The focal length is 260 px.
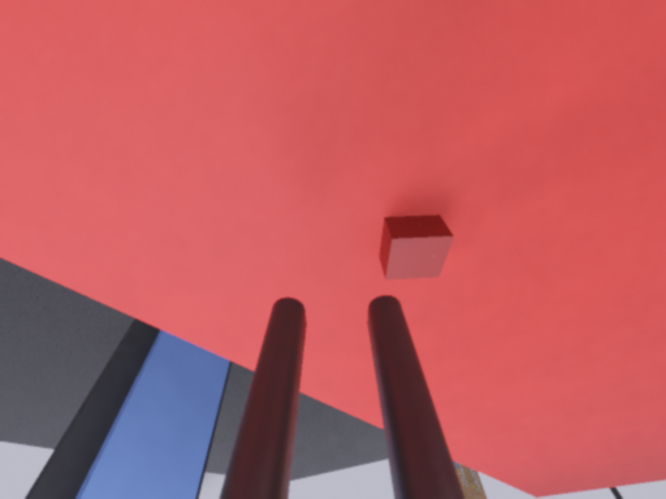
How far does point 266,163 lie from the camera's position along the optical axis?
106 mm

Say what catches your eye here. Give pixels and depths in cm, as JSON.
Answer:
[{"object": "block", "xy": [414, 246], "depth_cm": 11.7}]

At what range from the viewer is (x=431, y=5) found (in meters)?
0.078

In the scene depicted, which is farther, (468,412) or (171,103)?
(468,412)

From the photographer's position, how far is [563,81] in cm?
9.3

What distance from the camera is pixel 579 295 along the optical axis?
176 mm

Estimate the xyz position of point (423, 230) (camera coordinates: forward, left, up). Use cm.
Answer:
(11.8, -4.0, 0.8)

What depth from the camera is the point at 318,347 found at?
7.94 inches

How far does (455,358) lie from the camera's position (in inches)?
8.85

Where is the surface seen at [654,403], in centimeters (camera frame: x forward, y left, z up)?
(33.3, -40.8, -19.5)

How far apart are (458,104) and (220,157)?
9.2cm

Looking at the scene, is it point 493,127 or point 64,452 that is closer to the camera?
point 493,127

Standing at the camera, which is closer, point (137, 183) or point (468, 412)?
point (137, 183)

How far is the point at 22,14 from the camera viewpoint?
0.075 m

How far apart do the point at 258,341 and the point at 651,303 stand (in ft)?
0.923

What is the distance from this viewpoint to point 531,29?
0.083m

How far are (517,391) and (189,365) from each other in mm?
1454

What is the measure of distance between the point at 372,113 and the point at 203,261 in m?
0.109
